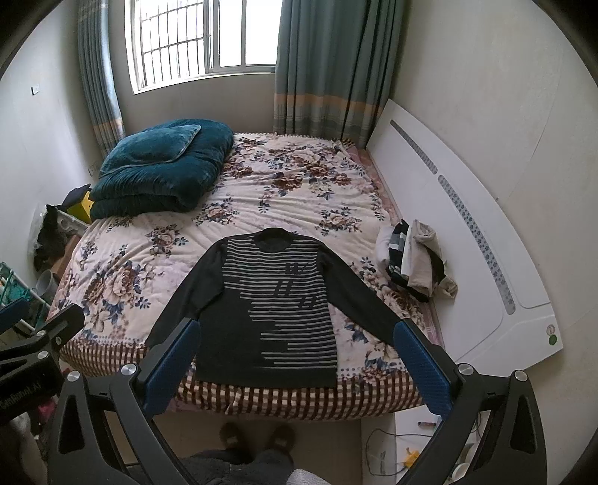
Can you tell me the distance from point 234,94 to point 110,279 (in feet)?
4.787

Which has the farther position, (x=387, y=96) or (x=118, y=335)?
(x=387, y=96)

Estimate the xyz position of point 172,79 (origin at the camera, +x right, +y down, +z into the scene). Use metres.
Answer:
(-1.013, -1.376, 1.246)

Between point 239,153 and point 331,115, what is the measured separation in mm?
735

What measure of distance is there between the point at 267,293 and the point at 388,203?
0.712 metres

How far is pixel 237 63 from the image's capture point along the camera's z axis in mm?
1259

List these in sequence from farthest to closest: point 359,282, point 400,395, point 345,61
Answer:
point 345,61
point 359,282
point 400,395

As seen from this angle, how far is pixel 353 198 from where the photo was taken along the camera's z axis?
3.350 feet

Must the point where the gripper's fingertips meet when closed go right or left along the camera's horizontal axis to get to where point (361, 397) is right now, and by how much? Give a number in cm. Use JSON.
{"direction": "right", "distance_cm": 17.7}

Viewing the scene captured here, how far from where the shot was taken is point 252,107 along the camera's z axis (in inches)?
57.21

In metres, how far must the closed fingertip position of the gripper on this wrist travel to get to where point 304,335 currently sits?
0.562

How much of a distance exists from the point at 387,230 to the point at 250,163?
78.5 centimetres

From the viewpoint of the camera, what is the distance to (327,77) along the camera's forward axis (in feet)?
3.909

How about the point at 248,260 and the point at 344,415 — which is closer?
the point at 344,415

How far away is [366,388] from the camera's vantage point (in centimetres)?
55.4

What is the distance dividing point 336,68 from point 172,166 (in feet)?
3.873

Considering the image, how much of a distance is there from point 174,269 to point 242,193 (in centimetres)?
46.4

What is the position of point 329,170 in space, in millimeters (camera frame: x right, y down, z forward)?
(158, -419, 1144)

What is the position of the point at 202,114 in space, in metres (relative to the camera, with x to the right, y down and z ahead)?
(-0.759, -1.081, 1.470)

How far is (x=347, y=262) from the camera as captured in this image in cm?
81.8

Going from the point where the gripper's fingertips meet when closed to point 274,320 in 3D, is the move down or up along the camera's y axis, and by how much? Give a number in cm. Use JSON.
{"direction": "down", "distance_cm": 17.6}

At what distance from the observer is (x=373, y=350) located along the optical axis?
2.051ft

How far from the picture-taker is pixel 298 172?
3.686 ft

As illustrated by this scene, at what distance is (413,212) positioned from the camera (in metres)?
1.021

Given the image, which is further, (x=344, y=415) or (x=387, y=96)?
(x=387, y=96)

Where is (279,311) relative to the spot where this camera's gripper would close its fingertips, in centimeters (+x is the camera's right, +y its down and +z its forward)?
(-6.1, 15.1, 56.4)

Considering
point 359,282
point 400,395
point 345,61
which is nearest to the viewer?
point 400,395
